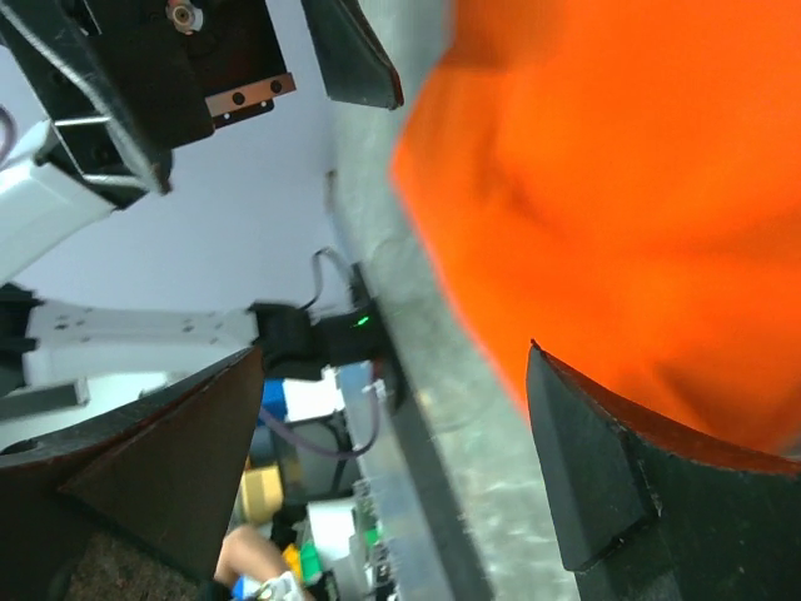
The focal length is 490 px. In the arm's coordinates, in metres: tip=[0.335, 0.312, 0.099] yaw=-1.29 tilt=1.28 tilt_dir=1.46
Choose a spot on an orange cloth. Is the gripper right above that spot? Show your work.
Orange cloth: pixel (596, 169)
Going straight down, the gripper lands at: (587, 323)
Gap right in the image ≈ -0.014 m
Gap up in the image ≈ 0.049 m
Image right, in the arm's axes = (cos(yaw), sin(yaw)) = (cos(-1.29), sin(-1.29)) = (0.277, -0.961)
Image up, in the arm's axes = (-sin(yaw), cos(yaw)) = (0.961, 0.277)
Move = gap right * image right + gap up * image up = -0.014 * (0.277, -0.961) + 0.049 * (0.961, 0.277) = (0.043, 0.027) m
New position = tip + move = (0.335, 0.312) + (0.043, 0.027) = (0.378, 0.339) m
Distance to move = sqrt(0.043^2 + 0.027^2) = 0.051 m
Lined up (within 0.02 m)? 0.051 >= 0.02, so no
